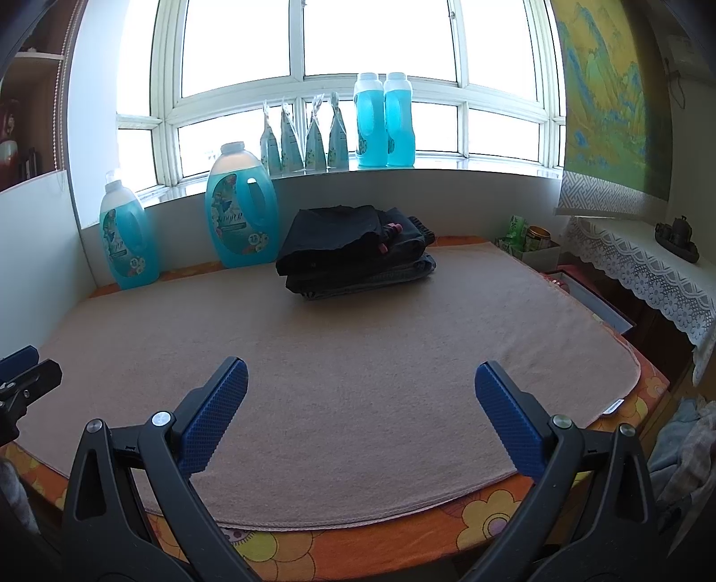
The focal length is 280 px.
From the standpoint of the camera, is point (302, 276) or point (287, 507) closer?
point (287, 507)

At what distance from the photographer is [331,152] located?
2.304 ft

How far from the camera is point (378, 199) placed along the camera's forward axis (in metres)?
0.65

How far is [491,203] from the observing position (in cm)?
69.3

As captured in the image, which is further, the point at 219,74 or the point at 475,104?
the point at 475,104

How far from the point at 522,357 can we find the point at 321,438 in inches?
10.14

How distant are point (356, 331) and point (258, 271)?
29.3 cm

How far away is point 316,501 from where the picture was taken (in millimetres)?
165

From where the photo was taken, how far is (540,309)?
0.39 meters

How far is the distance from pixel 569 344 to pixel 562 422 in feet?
1.11

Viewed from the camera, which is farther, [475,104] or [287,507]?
[475,104]

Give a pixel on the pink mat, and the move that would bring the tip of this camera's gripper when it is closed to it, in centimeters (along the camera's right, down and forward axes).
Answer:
(358,353), offset (-0.3, 4.9, 19.9)

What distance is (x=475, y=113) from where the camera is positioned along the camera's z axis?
1.27 meters

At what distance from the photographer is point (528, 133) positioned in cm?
135.8

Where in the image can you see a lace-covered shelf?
(648, 278)

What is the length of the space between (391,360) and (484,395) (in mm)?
221

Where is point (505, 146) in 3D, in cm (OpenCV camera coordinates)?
(90.0, -84.8, 138.8)

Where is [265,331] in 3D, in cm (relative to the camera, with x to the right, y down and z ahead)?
(-13.3, 6.9, 36.9)

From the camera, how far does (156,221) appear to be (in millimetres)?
553
